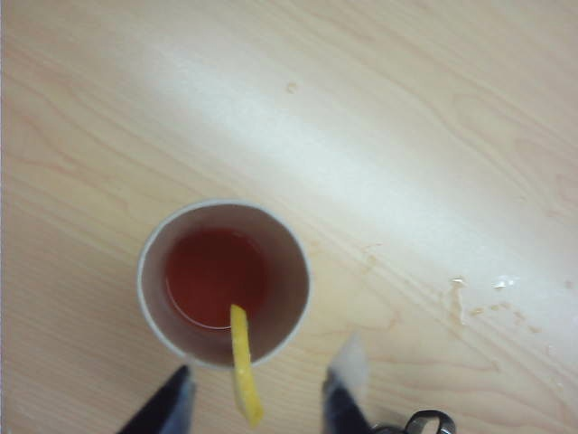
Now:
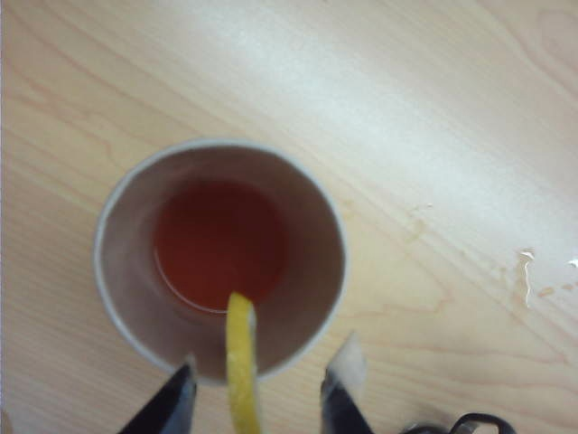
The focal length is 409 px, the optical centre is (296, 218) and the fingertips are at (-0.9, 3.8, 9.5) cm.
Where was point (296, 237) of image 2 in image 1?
[274, 270]
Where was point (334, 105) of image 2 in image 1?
[301, 168]
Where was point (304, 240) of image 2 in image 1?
[280, 272]
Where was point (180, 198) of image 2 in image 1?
[186, 240]
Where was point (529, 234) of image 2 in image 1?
[459, 265]
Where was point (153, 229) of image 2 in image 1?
[166, 264]
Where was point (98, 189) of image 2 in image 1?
[117, 236]
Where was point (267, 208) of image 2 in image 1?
[251, 249]
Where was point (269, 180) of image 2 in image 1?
[254, 227]
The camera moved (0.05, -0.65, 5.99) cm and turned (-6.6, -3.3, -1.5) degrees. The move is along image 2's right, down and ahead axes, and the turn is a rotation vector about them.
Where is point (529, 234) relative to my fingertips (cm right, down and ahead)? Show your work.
Same point in image 1: (459, 265)
Lens distortion: small
With the camera's turn undone = (459, 265) rotated by (6.6, 3.3, 1.5) degrees = (485, 223)
Shift in x = 485 - 529 = -44 px
Pixels from centre = 485 - 296 = 189 px
Depth = (focal length * move right - pixels from centre * move ahead) / shift = (409 * 0.05 - 189 * 5.99) / (-44) = (20.45 - 1132.11) / (-44) = -1111.66 / (-44) = 25.3 cm
Right of the camera ~ 14.3 cm
Down from the camera ~ 1.0 cm
Offset = (right, down, depth) - fingertips = (14.3, 1.0, 25.3) - (-0.9, 3.8, 9.5) = (15.2, -2.8, 15.8) cm
Would closing now pinch that exact spot? no
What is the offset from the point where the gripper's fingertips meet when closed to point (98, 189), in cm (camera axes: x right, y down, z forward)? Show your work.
Same point in image 1: (117, 236)
Lens distortion: small
With the camera's turn undone = (117, 236) rotated by (6.6, 3.3, 1.5) degrees = (144, 185)
Shift in x = 144 - 98 = 46 px
Pixels from centre = 144 - 296 = -152 px
Depth = (focal length * move right - pixels from centre * move ahead) / shift = (409 * 0.05 - (-152) * 5.99) / 46 = (20.45 - (-910.48)) / 46 = 930.93 / 46 = 20.2 cm
Right of the camera = (x - centre x) * depth / focal length = (98 - 296) * 20.2 / 409 = -9.8 cm
Down from the camera = (y - centre y) * depth / focal length = (189 - 218) * 20.2 / 409 = -1.4 cm
Offset = (right, down, depth) - fingertips = (-9.8, -1.4, 20.2) - (-0.9, 3.8, 9.5) = (-8.9, -5.2, 10.7) cm
Would closing now pinch that exact spot? no
